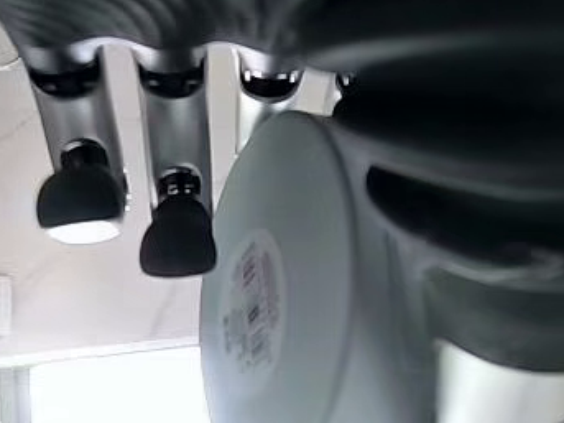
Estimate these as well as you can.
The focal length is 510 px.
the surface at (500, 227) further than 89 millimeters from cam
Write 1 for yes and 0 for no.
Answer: 0
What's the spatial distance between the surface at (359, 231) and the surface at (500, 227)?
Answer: About 26 millimeters apart.
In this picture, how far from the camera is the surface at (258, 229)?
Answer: 116 millimeters or so.
